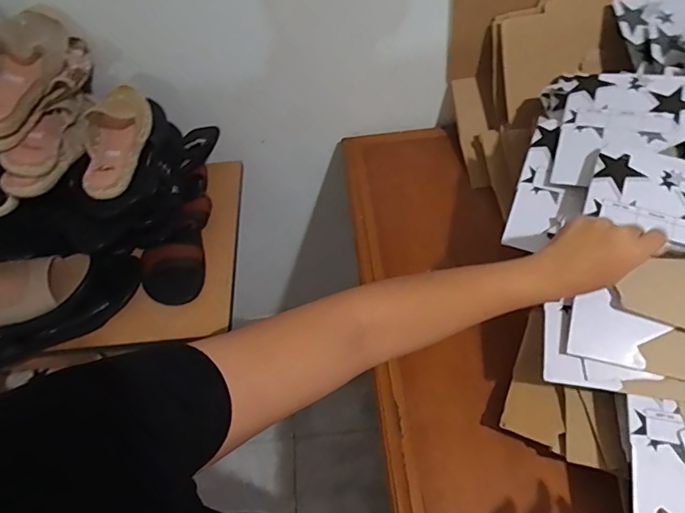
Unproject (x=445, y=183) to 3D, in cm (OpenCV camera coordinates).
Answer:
(19.0, -13.4, 87.0)

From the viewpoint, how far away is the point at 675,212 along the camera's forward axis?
1.768 ft

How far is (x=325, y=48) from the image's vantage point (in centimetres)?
90.8

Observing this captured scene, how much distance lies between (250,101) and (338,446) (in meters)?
0.963

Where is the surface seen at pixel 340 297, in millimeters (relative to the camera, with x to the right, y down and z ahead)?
(-1, 34, 385)

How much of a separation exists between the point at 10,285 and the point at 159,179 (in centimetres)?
26.9

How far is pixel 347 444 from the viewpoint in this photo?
1.348 m

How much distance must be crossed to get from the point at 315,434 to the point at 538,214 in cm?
101.7

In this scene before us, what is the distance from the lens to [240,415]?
27.9 cm

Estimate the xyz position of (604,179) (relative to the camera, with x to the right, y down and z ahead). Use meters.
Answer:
(0.314, -0.093, 0.567)

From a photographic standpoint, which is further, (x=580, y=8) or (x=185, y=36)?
(x=185, y=36)

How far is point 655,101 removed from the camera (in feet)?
2.006

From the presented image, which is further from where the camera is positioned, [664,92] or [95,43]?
[95,43]

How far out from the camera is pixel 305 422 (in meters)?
1.392

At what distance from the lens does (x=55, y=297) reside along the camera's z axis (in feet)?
2.272

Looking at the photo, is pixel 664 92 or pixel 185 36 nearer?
pixel 664 92

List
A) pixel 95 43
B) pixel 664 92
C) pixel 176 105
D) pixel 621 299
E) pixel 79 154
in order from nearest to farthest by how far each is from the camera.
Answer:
1. pixel 621 299
2. pixel 664 92
3. pixel 79 154
4. pixel 95 43
5. pixel 176 105

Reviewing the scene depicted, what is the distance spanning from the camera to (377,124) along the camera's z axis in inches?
41.13

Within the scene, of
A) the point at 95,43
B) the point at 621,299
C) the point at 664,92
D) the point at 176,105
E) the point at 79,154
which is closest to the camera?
the point at 621,299

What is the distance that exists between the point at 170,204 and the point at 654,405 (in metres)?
0.727

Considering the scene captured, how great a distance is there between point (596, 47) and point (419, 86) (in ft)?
1.051

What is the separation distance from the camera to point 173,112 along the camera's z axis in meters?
1.016

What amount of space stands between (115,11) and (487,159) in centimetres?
72.0
